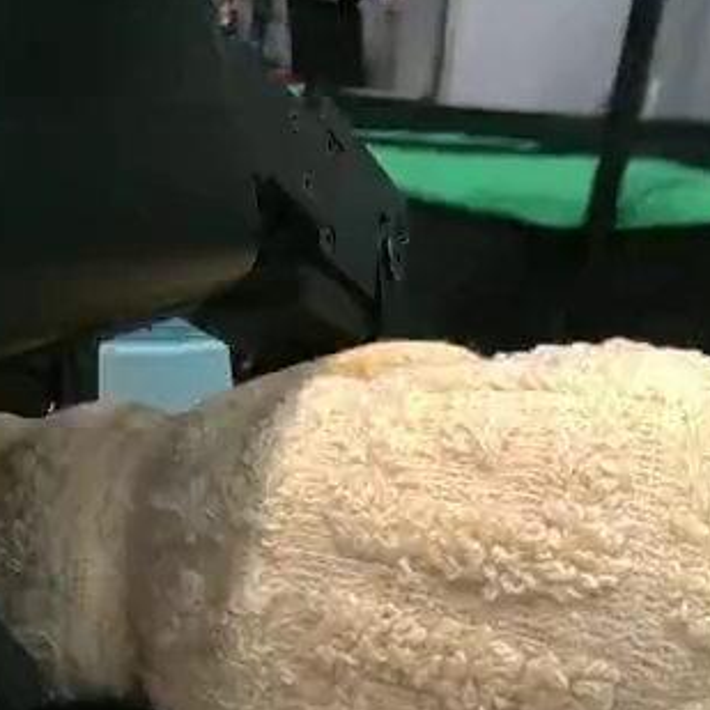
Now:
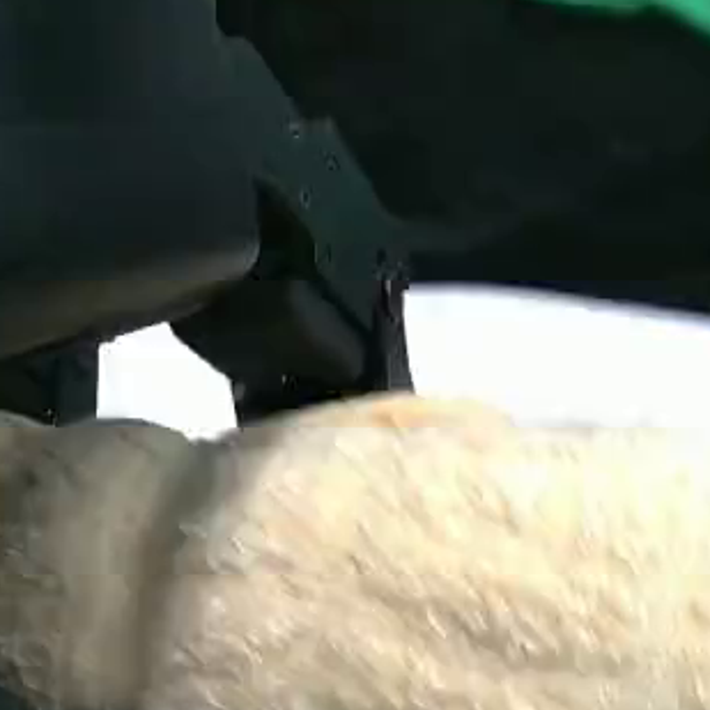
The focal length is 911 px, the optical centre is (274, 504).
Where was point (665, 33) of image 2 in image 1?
out of view
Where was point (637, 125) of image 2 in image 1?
out of view
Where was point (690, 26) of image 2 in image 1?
out of view
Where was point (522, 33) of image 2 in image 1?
out of view
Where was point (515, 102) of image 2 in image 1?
out of view
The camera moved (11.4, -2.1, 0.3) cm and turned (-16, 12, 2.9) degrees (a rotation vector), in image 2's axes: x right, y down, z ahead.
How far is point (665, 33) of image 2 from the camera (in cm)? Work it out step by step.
In image 1: out of view, so can't triangulate
Depth by eye ≈ 64.8 cm
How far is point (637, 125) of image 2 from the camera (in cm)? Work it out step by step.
In image 1: out of view, so can't triangulate
Depth by eye ≈ 68.5 cm
